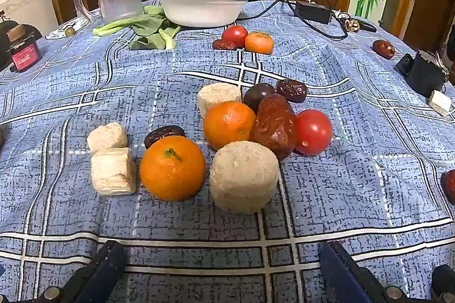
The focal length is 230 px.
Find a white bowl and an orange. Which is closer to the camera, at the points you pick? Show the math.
White bowl: pixel (206, 6), depth ≈ 23.9 cm
Orange: pixel (172, 166), depth ≈ 11.0 cm
Depths: 11.0 < 23.9
Closer to the camera: orange
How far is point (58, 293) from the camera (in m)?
0.059
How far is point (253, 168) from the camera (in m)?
0.105
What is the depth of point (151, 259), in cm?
10.8
